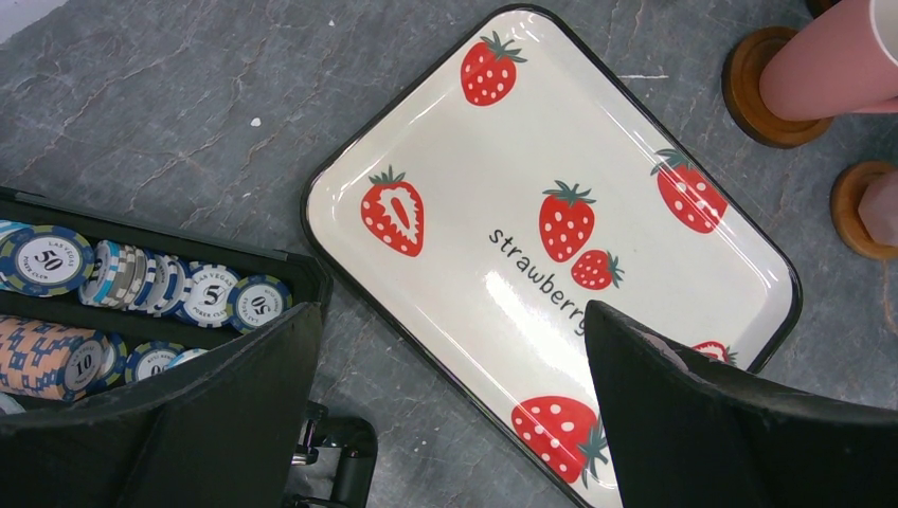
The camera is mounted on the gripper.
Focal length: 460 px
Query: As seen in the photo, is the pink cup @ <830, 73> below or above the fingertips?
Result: above
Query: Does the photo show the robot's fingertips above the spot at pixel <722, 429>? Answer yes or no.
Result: yes
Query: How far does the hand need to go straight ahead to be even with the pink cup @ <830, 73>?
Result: 0.234 m
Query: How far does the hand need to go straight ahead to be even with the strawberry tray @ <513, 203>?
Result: 0.180 m
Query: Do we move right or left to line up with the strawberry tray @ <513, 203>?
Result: right
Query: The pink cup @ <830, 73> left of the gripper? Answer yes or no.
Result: no
